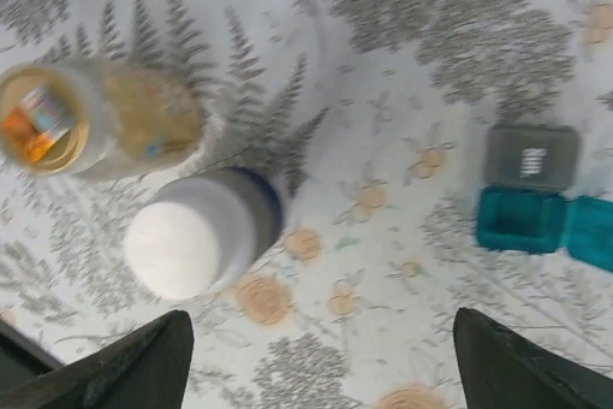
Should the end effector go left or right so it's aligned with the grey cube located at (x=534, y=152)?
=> Right.
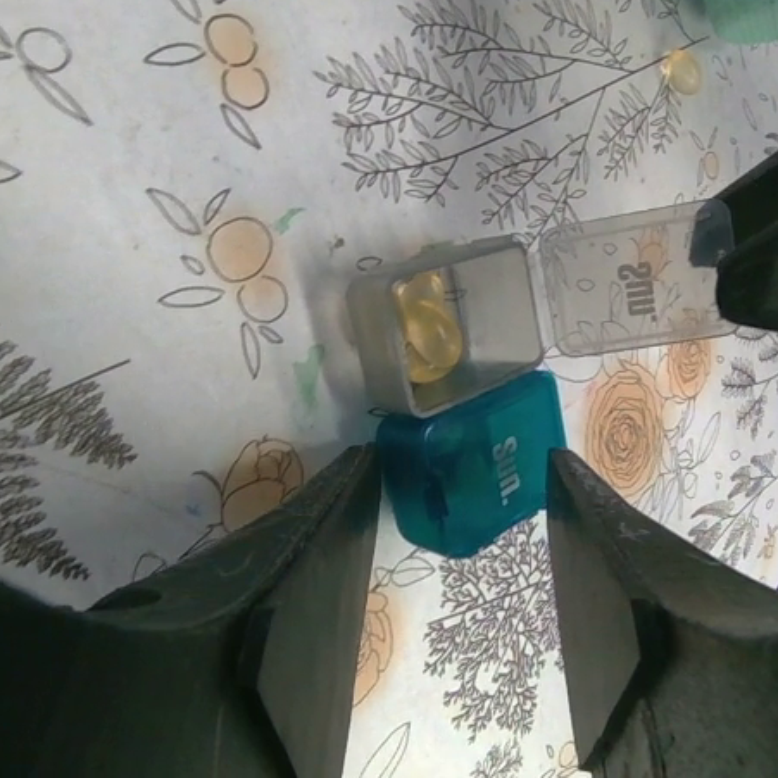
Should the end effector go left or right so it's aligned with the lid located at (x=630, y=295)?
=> Right.
